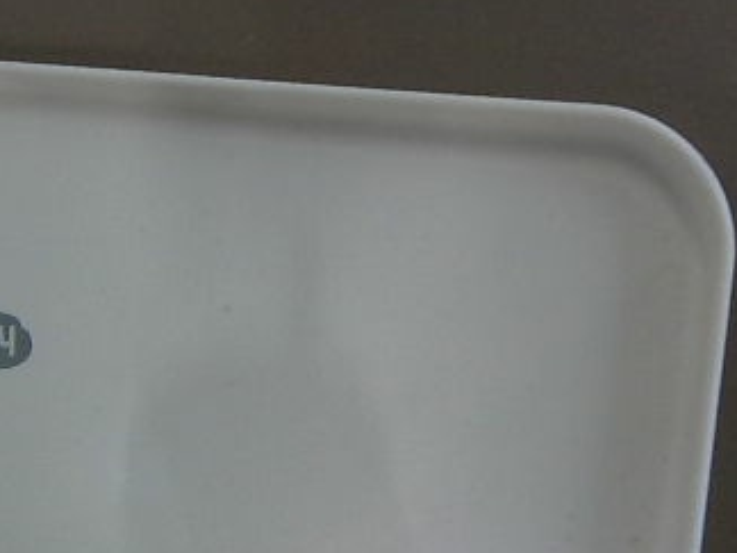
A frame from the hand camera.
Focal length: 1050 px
<question>Farther one, point <58, 253> or point <681, 64>?</question>
<answer>point <58, 253></answer>
<question>Find the depth of point <10, 331>.</question>
<answer>about 31.2 centimetres</answer>
<question>Check whether point <105, 183> lies at a greater depth than point <678, 276>.</question>
<answer>yep</answer>
<question>Point <89, 472> or point <733, 451>: which one is farther away from the camera?</question>
<answer>point <89, 472></answer>
<question>How far is point <733, 451> away from point <58, 253>?</question>
<answer>about 19.2 centimetres</answer>
